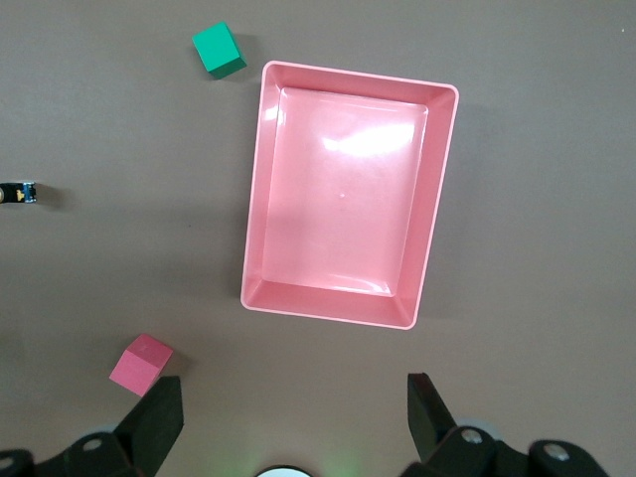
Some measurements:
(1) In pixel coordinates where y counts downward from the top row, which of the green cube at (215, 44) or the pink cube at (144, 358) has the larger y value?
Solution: the pink cube
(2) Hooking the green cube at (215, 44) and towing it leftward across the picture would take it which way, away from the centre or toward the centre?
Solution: away from the centre
